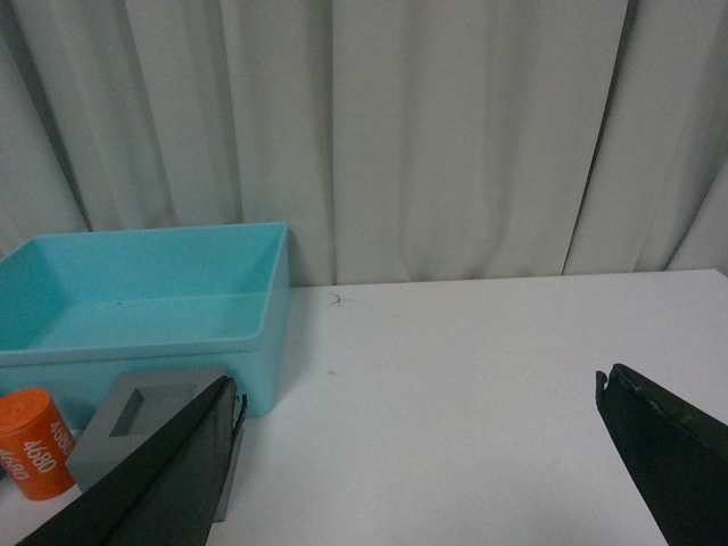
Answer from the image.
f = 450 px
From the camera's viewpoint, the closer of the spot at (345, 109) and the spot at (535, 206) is the spot at (345, 109).
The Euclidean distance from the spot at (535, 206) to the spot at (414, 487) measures 37.8 cm.
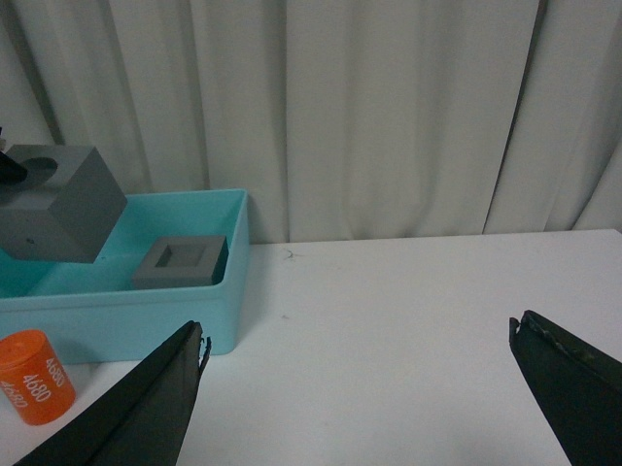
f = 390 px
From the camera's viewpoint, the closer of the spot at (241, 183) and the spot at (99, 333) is the spot at (99, 333).
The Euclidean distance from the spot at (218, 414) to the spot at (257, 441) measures 4.9 cm.
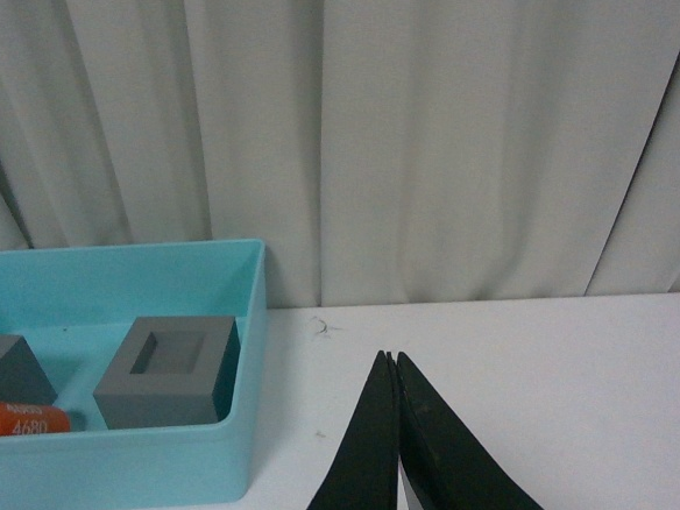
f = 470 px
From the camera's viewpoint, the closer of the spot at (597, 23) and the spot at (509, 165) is the spot at (597, 23).
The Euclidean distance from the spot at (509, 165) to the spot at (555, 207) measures 7.1 cm.
